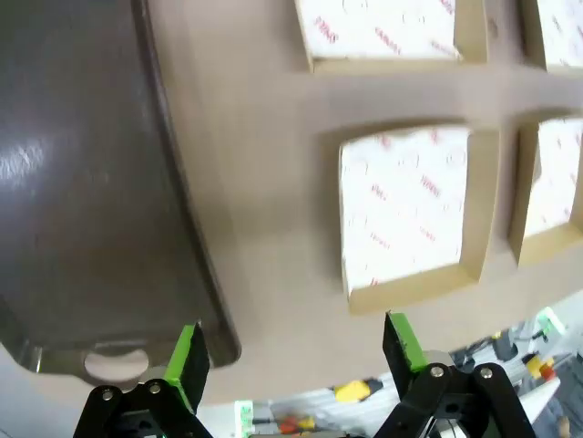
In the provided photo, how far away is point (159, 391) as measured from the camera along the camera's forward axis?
0.317 feet

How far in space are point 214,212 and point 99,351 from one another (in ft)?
0.692

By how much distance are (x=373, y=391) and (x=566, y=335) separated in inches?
17.61

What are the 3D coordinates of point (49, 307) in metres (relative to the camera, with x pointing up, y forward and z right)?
(-0.084, 0.260, -0.241)

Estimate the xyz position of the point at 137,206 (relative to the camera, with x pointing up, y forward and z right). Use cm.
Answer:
(1.2, 22.8, -11.5)

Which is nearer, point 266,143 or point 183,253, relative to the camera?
point 266,143

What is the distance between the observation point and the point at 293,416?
1.936 ft

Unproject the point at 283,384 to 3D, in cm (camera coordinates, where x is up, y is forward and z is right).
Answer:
(-18.0, 34.0, -0.8)

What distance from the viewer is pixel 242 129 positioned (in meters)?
0.218

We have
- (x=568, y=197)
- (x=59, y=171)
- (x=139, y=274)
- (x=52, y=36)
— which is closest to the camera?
(x=52, y=36)

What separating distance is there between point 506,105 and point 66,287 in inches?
16.80

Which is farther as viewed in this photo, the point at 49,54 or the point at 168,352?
the point at 168,352

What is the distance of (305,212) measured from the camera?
25.1cm

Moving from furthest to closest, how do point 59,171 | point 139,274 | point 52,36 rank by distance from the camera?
point 139,274
point 59,171
point 52,36

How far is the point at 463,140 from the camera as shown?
9.46 inches

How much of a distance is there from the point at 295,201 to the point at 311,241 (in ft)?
0.122

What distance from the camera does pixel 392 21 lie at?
191 millimetres

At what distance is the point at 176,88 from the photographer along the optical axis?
0.200 m

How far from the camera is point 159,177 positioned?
8.69 inches

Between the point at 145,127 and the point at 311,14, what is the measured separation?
0.438 feet

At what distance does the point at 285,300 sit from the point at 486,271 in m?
0.216

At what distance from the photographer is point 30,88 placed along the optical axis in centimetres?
17.5
